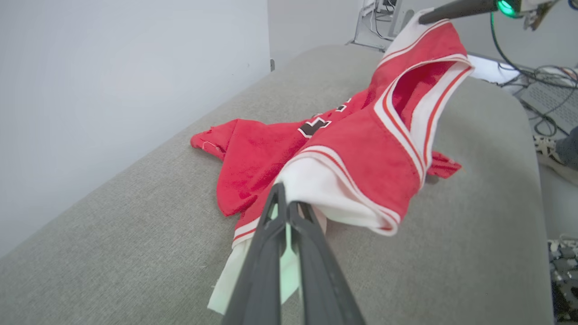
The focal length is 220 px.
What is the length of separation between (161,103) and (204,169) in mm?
261

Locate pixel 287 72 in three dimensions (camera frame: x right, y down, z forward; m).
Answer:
(0.002, -0.185, 0.498)

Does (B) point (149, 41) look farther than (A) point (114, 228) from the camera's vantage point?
Yes

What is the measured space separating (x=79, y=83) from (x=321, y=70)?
1.437 ft

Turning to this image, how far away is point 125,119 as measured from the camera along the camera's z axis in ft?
1.341

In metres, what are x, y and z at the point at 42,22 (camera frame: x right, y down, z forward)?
(-0.304, -0.166, 0.258)

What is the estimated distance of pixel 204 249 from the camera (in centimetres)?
21.2

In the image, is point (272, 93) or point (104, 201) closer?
point (104, 201)

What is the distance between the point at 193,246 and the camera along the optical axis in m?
0.214

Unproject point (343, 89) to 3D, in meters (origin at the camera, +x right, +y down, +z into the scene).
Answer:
(0.110, -0.130, 0.437)

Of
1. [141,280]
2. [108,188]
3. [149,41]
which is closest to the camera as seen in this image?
[141,280]

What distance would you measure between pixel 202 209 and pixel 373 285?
183 mm

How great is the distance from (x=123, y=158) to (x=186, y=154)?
0.703 feet

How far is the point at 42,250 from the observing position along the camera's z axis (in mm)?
216

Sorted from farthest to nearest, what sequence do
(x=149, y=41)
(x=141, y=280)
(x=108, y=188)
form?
(x=149, y=41) > (x=108, y=188) > (x=141, y=280)

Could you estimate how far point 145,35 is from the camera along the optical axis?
15.01 inches

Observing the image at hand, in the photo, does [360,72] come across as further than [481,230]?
Yes

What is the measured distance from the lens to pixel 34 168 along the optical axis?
1.040 ft

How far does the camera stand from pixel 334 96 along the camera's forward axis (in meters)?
0.410

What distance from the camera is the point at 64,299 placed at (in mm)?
183

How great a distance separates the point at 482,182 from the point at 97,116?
60.5 cm

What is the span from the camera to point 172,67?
0.450 metres

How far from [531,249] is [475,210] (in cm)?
7.2
